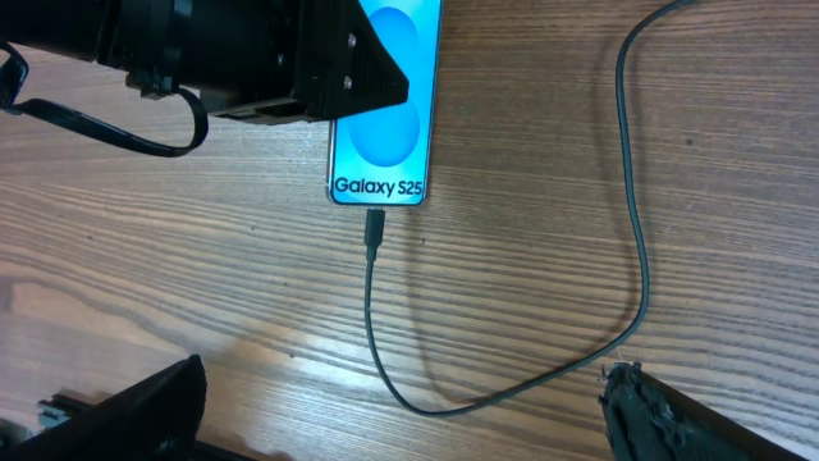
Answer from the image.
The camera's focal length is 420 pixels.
how far is the phone off the gripper centerline, left or right? Left by 19 millimetres.
In the wrist image, what vertical offset does the phone have from the end effector's pointing axis? Up by 9 millimetres.
With 130 millimetres more along my pointing direction, would I still be short of the phone? Answer yes or no. Yes.
